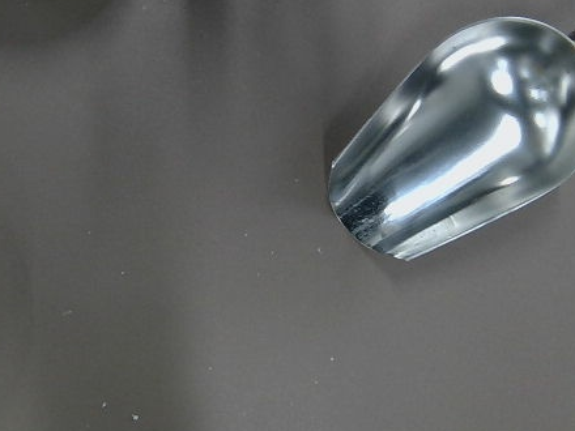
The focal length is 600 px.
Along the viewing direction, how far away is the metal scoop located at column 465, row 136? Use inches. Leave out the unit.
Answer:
13.4
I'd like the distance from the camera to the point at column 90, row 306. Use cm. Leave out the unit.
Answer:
34.4
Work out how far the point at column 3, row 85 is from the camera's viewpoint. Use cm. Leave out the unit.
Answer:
34.3
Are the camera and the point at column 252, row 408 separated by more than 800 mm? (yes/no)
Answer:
no
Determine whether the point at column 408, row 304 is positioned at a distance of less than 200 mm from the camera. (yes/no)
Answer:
no
